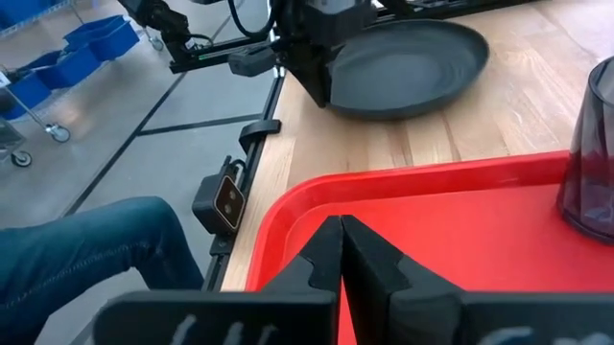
What's the depth of the spot at (430, 240) in this frame? Report lengths in m. Number only. 0.258
Need depth of the spot at (9, 152) from the camera. Report lengths in m. Number only. 2.297
What's the as-the-crow-flies distance from the spot at (108, 172) to the spot at (476, 200)? Report lengths in m. Number only. 2.259
